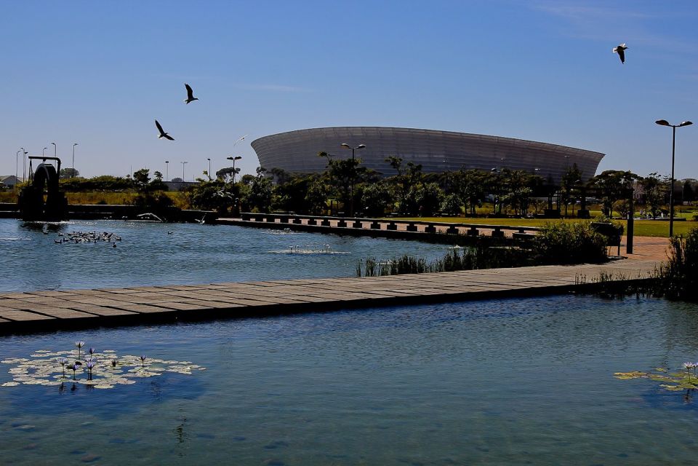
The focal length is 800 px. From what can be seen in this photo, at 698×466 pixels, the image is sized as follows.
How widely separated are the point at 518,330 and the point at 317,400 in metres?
4.54

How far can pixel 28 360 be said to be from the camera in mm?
8148

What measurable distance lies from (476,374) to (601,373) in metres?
1.31

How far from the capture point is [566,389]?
299 inches

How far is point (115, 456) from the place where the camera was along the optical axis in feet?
18.2

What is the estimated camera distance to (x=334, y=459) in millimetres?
5609

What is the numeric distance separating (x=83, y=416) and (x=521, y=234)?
82.7 ft

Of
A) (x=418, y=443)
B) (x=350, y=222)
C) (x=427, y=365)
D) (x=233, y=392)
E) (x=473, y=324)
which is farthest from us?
(x=350, y=222)

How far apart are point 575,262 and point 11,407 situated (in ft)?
51.4

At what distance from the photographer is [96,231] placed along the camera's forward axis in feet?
141

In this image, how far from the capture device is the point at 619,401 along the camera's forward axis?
23.4 ft

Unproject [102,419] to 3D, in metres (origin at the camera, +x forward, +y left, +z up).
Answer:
(6.38, 1.97, -1.48)

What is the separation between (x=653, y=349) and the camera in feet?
31.8

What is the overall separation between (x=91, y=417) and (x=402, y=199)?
225 ft

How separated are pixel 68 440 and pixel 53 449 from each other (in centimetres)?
20

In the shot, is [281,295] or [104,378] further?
[281,295]

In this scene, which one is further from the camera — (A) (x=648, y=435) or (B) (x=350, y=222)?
(B) (x=350, y=222)

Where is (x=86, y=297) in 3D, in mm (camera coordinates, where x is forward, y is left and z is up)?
(11352, 3729, -913)

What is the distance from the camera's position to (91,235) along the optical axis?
36.2m

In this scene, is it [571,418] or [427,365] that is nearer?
[571,418]

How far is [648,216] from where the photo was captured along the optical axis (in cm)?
7244

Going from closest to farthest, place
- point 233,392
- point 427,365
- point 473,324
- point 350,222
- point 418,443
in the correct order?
point 418,443 < point 233,392 < point 427,365 < point 473,324 < point 350,222

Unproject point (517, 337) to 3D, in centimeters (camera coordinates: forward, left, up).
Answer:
(1027, -216, -134)
